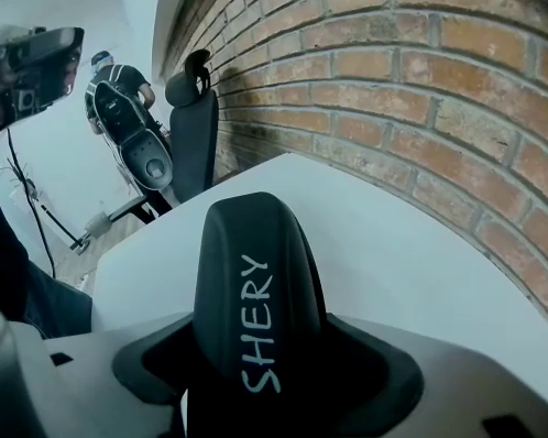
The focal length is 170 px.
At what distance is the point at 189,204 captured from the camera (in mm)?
361

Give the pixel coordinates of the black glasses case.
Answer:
(258,326)

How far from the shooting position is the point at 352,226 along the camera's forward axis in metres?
0.262

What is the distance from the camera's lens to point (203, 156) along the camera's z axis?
1.536ft

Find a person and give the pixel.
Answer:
[127, 88]

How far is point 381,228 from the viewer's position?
248 mm

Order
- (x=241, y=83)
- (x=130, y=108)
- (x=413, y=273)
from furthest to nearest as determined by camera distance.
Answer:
1. (x=130, y=108)
2. (x=241, y=83)
3. (x=413, y=273)

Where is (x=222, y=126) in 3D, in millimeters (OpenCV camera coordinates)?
(-266, -504, 816)

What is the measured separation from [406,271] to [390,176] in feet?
0.587

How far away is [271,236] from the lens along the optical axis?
0.319ft

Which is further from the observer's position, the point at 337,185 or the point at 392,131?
the point at 337,185

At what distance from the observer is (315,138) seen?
1.282 feet

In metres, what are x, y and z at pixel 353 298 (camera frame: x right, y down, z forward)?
(0.100, 0.096, 0.182)

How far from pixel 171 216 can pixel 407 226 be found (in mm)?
465

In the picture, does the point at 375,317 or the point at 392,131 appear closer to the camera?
the point at 375,317

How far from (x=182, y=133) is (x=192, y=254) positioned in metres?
0.574

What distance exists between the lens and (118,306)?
7.37 inches

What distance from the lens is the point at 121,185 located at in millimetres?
1858

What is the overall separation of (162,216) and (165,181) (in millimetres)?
1032
